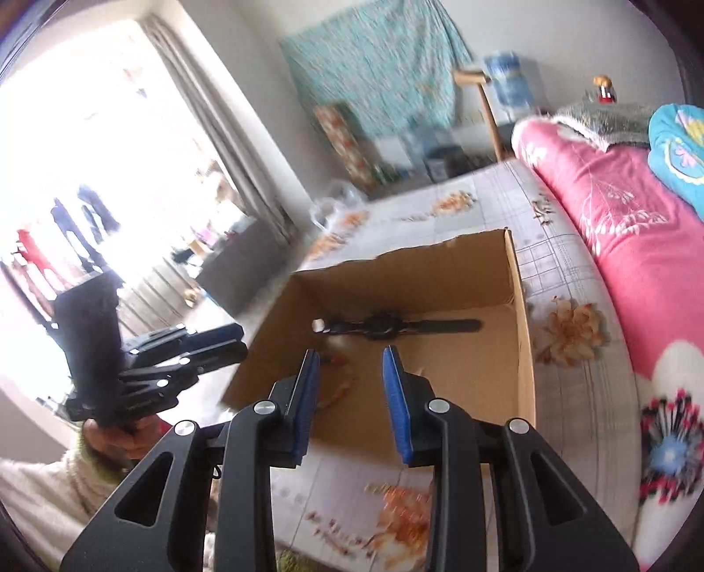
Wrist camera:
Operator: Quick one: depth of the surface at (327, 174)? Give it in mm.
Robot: 2052 mm
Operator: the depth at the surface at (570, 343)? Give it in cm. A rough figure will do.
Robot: 22 cm
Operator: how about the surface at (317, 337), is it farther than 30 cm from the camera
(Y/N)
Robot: Y
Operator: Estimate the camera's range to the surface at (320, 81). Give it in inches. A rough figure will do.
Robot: 65 in
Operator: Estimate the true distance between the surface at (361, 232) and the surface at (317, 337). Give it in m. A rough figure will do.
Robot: 0.32 m
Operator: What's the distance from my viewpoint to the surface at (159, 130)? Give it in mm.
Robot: 1697 mm
